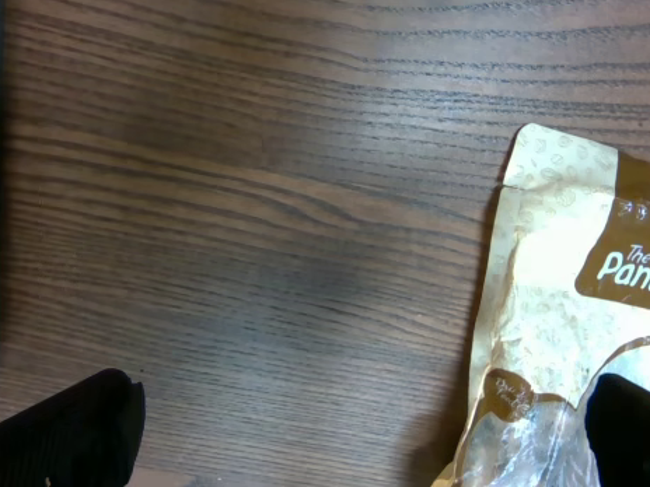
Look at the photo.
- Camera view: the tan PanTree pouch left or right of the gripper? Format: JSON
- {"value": "right"}
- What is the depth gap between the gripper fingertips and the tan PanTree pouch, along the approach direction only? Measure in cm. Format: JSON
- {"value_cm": 9.6}
